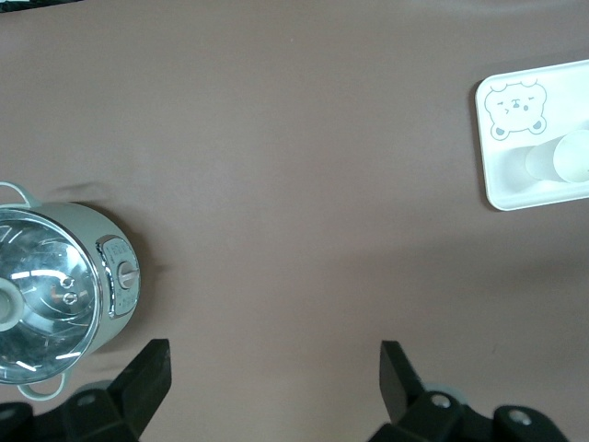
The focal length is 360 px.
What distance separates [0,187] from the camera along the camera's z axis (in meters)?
0.59

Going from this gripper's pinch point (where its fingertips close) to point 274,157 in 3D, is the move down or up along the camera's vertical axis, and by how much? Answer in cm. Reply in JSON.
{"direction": "up", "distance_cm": 17.3}

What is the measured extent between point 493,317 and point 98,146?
73.2cm

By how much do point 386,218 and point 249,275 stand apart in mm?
251

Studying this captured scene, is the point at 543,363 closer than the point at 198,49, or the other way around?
the point at 198,49

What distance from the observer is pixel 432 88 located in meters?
0.58

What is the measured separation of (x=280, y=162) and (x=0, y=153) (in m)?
0.47

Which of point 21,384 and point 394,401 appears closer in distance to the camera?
point 394,401

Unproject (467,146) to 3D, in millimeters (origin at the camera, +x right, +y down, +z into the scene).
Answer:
(284, -130, 591)

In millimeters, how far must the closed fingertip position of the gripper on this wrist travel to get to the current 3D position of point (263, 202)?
448

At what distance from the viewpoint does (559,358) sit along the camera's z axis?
622mm

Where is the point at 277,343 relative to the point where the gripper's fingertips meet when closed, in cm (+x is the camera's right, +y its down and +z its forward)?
(-2.4, 14.4, 45.5)

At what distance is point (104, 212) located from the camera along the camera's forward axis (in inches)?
23.60

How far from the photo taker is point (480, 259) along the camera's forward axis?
607mm

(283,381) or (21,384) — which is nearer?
(21,384)

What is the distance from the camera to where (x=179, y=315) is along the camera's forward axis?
61.5cm

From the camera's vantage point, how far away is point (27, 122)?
23.08 inches

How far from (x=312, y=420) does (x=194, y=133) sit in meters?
0.54

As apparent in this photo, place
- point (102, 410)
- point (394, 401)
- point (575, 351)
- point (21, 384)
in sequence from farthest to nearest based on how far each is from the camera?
point (575, 351) > point (21, 384) > point (394, 401) > point (102, 410)

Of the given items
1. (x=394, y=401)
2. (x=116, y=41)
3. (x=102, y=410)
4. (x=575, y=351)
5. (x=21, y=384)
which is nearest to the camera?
(x=102, y=410)

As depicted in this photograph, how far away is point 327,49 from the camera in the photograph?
0.58m

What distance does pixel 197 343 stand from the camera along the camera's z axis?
620 mm

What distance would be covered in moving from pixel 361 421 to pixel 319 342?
0.541ft

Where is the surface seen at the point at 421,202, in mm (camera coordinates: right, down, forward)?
(209, -38, 598)

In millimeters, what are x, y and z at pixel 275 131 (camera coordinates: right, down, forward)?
(-36, -155, 588)

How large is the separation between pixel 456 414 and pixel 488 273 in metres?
0.58

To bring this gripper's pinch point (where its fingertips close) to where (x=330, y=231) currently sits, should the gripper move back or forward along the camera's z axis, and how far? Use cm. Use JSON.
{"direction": "forward", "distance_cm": 43.8}
